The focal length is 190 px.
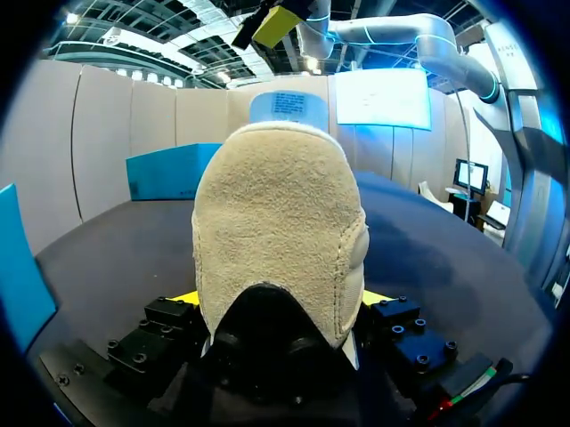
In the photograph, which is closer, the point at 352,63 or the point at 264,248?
the point at 264,248

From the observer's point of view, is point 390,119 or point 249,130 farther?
point 390,119

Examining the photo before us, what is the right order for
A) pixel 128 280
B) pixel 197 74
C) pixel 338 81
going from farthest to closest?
pixel 197 74 → pixel 338 81 → pixel 128 280

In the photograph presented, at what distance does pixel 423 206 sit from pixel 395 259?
12.04 inches

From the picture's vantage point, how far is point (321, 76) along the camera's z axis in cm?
187.9

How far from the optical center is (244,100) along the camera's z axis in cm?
231.8

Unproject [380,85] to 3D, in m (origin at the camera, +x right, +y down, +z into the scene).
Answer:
(0.983, -1.339, 1.371)

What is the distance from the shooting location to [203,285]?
0.065m

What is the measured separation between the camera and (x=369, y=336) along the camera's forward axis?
6.5 centimetres

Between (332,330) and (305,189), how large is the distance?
0.054 metres

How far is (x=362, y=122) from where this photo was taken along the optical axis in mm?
1658

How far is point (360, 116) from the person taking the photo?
65.00 inches

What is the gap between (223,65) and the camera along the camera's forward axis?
371.6 centimetres

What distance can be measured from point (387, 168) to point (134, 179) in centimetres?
234.4

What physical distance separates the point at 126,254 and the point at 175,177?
29.1 centimetres

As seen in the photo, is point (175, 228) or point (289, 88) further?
point (289, 88)

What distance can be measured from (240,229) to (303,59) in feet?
18.061

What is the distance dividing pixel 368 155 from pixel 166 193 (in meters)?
2.173

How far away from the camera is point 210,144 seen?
45.4 centimetres

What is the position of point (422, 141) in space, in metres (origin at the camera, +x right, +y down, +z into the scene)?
(1.648, -0.903, 1.652)

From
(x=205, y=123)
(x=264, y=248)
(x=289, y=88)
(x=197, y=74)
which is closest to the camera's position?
(x=264, y=248)

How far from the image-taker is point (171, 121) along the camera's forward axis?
1962 mm

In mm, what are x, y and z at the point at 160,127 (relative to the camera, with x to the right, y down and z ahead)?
(-1544, -1136, 1799)
